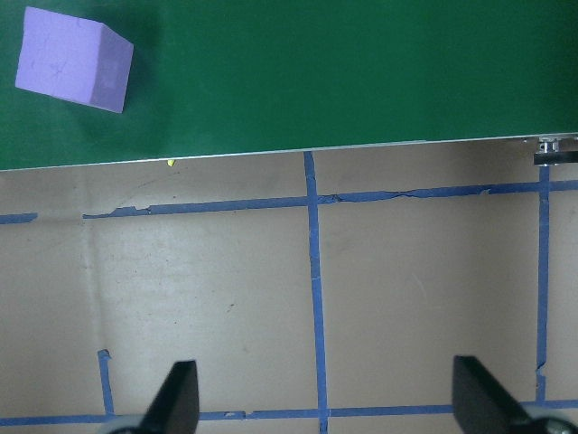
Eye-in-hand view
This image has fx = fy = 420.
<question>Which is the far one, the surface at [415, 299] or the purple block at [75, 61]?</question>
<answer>the surface at [415, 299]</answer>
